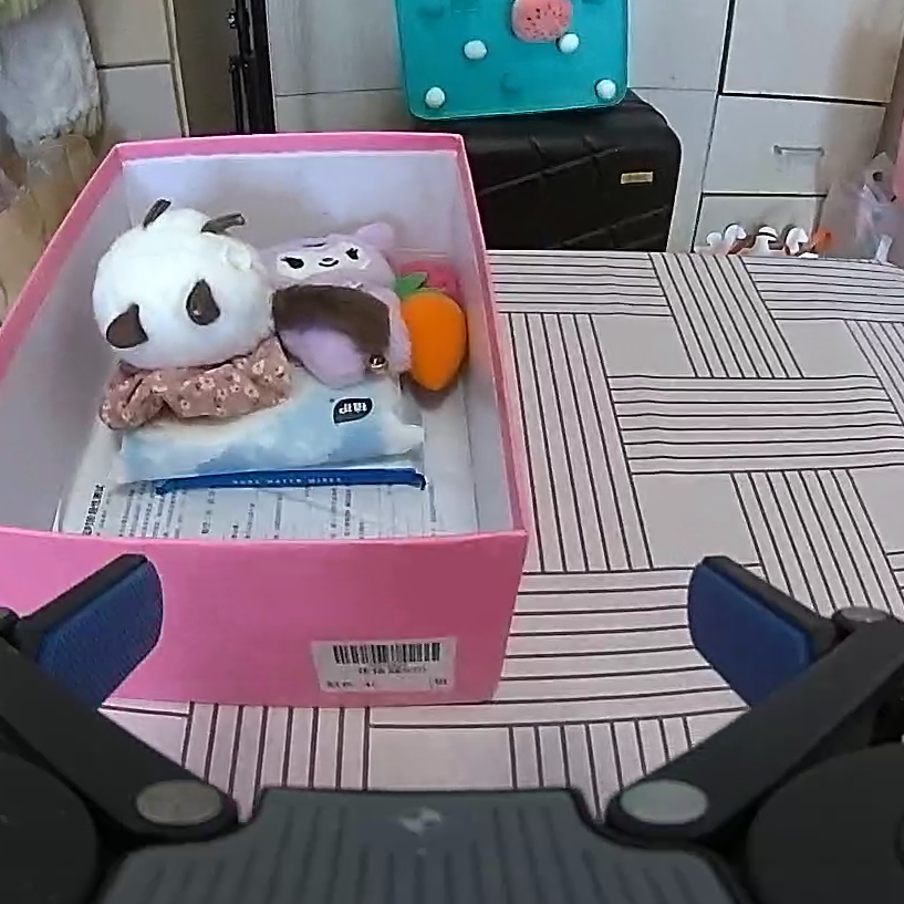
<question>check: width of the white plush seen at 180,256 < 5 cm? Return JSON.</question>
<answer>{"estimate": false}</answer>
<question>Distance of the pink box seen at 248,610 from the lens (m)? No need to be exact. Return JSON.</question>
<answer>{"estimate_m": 0.26}</answer>
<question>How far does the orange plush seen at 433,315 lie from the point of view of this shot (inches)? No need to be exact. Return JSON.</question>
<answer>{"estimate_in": 16}</answer>
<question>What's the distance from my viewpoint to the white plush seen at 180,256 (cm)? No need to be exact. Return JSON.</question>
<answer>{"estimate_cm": 35}</answer>
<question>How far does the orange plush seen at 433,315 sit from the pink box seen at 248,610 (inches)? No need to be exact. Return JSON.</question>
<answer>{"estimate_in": 8}</answer>
